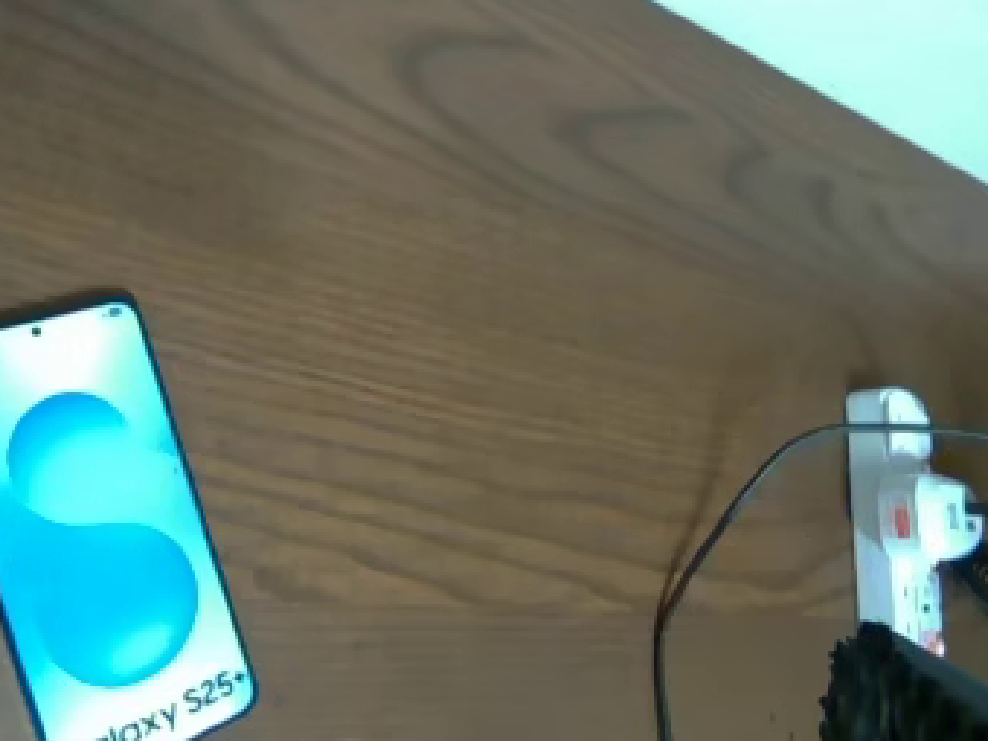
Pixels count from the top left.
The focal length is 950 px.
To be level with the phone @ x=65, y=454, the gripper must still advance 20.0 cm.
From the hand's current position, the phone @ x=65, y=454 is to the left.
